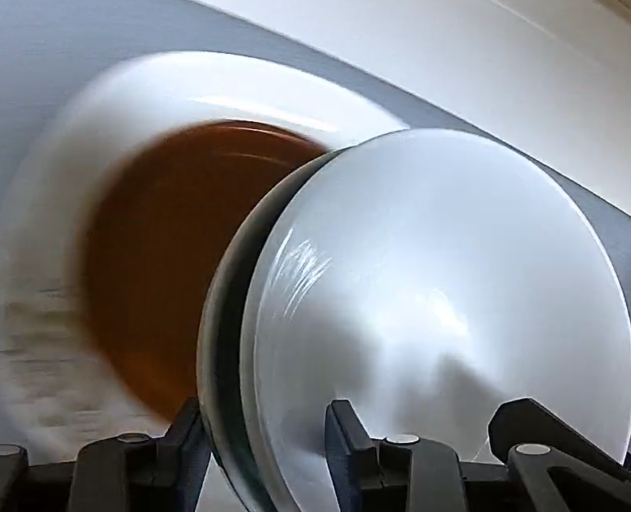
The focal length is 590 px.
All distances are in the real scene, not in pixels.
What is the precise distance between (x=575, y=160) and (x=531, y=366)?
0.869 ft

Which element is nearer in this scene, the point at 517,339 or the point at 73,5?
the point at 517,339

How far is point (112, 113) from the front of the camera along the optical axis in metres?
0.262

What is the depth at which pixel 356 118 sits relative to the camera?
11.52 inches

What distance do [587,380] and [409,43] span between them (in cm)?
28.0

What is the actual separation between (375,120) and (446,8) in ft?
0.558

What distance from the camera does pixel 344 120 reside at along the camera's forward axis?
292 mm

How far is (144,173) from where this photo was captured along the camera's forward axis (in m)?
0.264

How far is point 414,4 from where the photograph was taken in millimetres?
393

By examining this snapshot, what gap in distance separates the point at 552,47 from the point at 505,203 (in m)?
0.329

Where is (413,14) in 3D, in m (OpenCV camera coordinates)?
(0.070, -0.168, 0.388)

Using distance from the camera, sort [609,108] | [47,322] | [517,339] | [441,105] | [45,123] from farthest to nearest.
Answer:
[609,108] → [441,105] → [45,123] → [47,322] → [517,339]

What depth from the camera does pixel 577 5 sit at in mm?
397

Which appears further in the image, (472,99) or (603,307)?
(472,99)

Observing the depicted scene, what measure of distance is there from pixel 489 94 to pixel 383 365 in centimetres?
27.3

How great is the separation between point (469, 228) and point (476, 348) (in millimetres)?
36

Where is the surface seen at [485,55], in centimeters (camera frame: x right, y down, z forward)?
(12.2, -14.2, 39.4)

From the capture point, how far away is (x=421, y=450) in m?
0.097

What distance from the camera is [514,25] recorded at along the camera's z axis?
41.7 cm

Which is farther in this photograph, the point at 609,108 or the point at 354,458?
the point at 609,108

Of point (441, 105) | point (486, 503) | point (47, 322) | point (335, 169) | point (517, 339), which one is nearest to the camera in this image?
point (486, 503)

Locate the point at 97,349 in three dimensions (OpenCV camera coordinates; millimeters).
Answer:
(-89, 38, 232)

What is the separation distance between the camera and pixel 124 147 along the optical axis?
0.267 m
